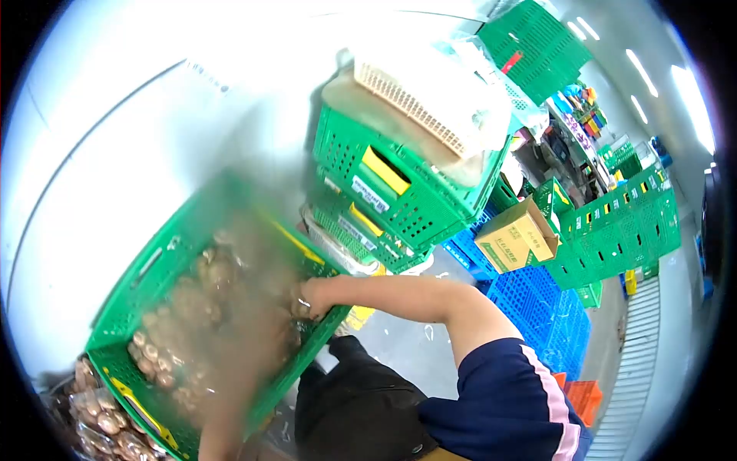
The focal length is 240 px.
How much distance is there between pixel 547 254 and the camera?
109.6 centimetres

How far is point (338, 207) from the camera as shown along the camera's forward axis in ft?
2.433

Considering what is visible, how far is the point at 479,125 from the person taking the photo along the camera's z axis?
1.655 feet

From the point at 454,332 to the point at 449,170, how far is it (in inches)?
11.68

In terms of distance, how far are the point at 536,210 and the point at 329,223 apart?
1188 mm

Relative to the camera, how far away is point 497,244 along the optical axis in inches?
52.03

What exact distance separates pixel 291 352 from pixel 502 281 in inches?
61.44

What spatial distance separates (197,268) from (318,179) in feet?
1.385

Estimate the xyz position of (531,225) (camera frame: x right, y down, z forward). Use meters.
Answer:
(0.997, 0.003, 1.118)

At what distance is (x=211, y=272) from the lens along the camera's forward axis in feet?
1.626

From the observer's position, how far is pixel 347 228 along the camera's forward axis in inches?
30.91

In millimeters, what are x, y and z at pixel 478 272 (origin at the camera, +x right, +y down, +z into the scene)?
(835, 331, 1502)

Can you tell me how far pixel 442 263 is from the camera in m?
1.697

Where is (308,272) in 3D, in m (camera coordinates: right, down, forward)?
(-0.131, 0.117, 0.576)

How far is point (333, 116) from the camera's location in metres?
0.464

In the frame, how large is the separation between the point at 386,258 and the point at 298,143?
0.453 metres

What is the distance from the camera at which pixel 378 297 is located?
1.125ft
